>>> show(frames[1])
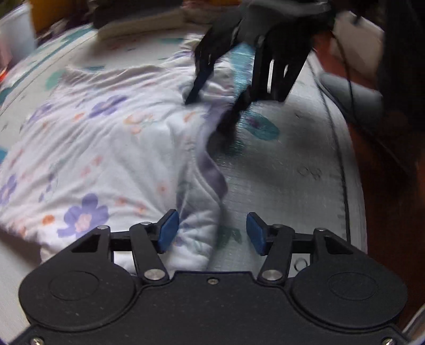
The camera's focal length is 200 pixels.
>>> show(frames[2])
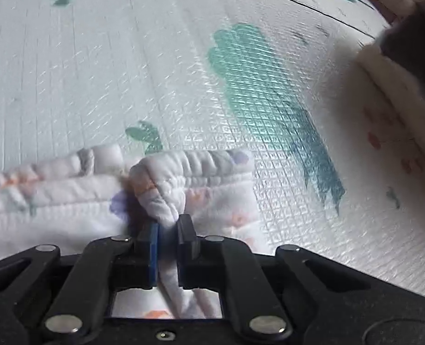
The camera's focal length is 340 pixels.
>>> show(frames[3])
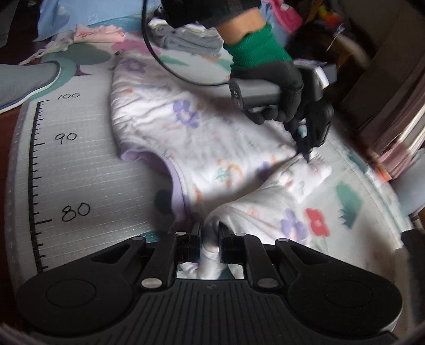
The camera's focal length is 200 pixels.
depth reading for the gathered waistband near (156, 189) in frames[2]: 13 cm
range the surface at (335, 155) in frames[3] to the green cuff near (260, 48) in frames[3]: 48 cm
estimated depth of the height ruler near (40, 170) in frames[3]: 15 cm
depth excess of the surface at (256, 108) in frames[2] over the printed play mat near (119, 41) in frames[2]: 4 cm
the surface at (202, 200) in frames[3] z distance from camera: 19 cm
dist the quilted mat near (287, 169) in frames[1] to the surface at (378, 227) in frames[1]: 12 cm
